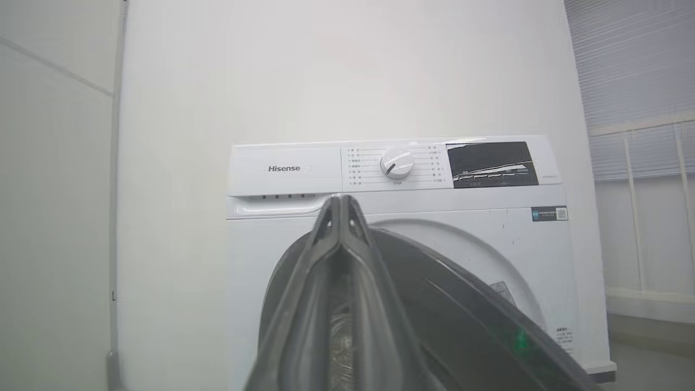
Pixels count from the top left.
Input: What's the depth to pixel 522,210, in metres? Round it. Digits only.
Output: 0.47
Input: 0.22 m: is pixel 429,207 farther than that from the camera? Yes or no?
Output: yes
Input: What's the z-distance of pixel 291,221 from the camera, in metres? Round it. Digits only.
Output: 0.45
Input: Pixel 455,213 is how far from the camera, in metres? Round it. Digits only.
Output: 0.47
